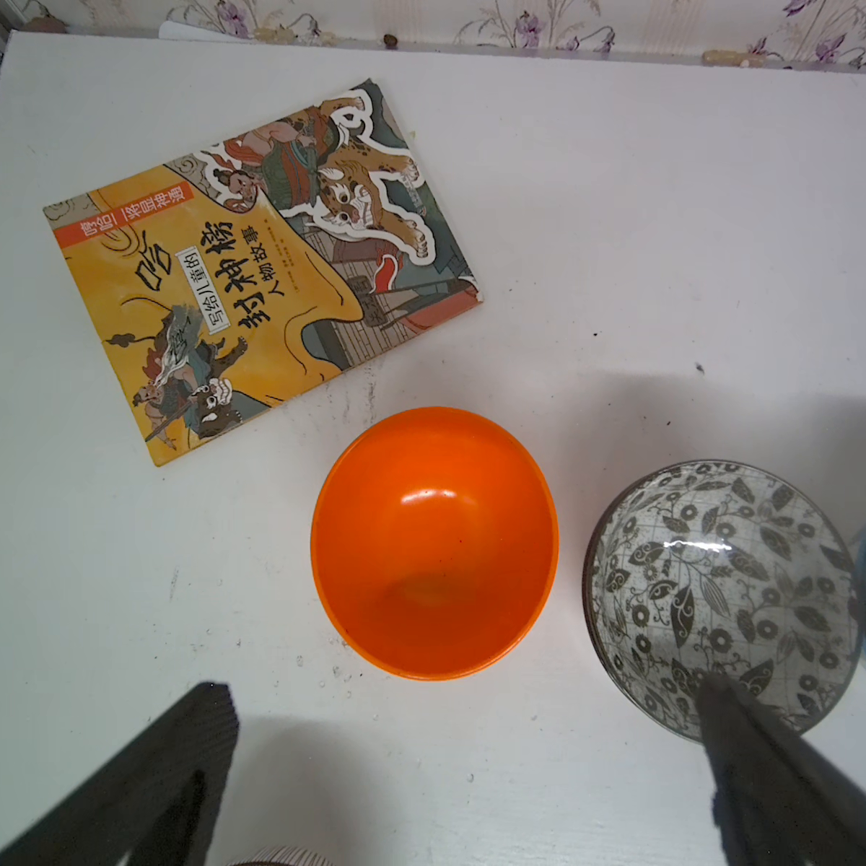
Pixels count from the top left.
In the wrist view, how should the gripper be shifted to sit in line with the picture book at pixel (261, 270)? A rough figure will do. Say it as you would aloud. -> left by thirteen centimetres; up by three centimetres
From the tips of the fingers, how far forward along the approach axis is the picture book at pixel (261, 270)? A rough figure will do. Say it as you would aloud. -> twenty-seven centimetres
